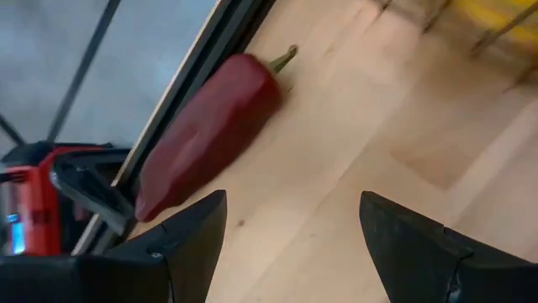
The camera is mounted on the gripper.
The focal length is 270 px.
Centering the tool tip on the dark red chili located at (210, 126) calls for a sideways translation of 4.4 cm left.
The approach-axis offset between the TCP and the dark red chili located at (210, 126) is 4.9 cm.
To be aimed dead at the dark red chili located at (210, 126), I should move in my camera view up.
